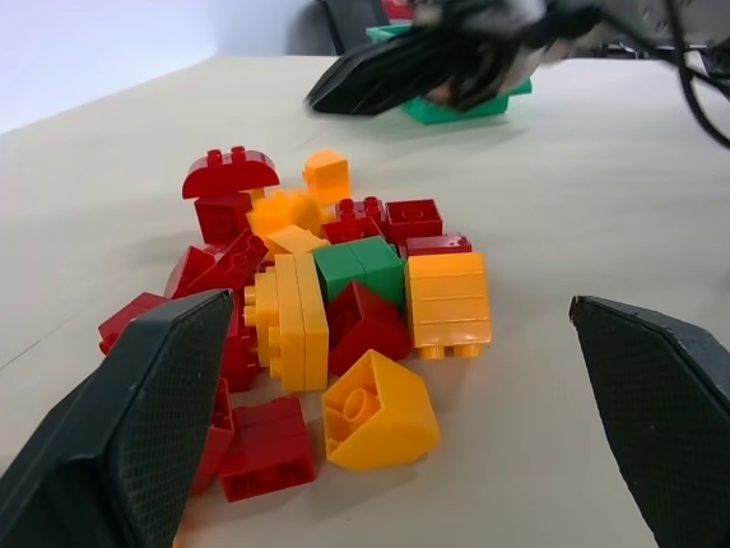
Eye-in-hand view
I want to know how far pixel x=414, y=205 is from the green block at x=363, y=265. (in cm) Digits only. -> 7.1
Estimate the camera's range to the green block at x=363, y=265. (in cm) Digits only. -> 22.3
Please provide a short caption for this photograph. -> Colourful toy bricks between gripper fingers
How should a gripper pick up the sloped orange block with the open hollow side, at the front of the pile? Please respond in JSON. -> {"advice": "Grasp it gently across two opposing solid faces, avoid closing on the slanted face where the grip may slip, and lift it clear of the neighbouring blocks."}
the depth at pixel x=511, y=366, in cm? Digits only. -> 21.6
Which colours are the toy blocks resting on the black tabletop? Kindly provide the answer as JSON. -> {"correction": "The tabletop is pale, not black.", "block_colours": ["red", "orange", "green"]}
Of the yellow brick at x=445, y=305 and pixel x=228, y=547, which one is farther from the camera? -> yellow brick at x=445, y=305
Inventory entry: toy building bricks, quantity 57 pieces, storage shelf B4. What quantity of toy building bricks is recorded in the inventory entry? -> The recorded quantity is 57 pieces.
